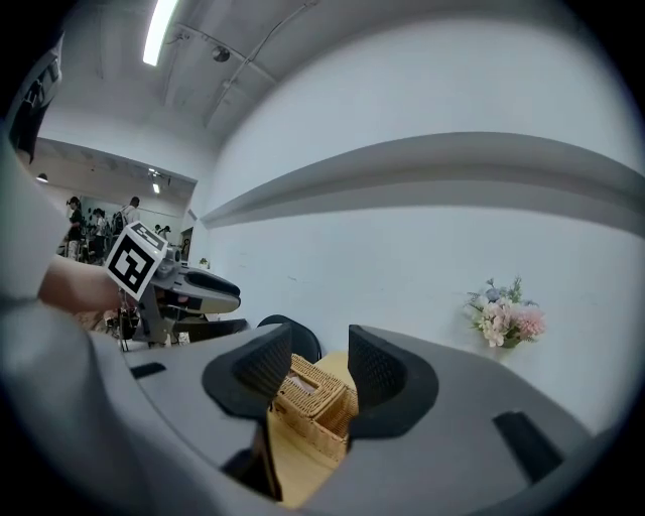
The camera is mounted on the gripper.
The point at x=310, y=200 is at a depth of 31 in.
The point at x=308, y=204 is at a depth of 31 in.
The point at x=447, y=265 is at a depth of 15 in.
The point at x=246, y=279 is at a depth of 42 in.
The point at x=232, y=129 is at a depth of 77 in.
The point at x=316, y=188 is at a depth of 30 in.
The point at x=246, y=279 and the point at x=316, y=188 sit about 33 in from each other.
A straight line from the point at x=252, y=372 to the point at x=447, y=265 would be 21 in long.
